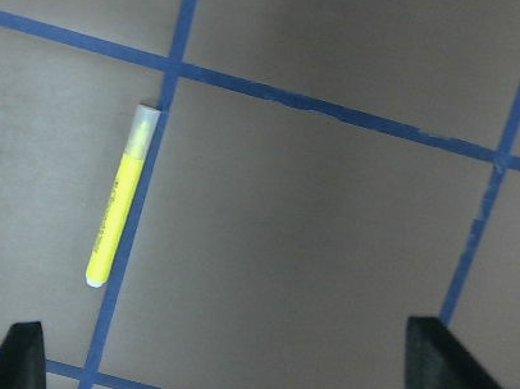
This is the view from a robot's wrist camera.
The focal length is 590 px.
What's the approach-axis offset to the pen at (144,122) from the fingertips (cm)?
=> 24.6 cm.
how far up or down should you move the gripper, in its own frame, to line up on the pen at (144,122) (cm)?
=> 2.8 cm up.
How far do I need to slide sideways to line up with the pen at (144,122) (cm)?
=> 3.5 cm left.
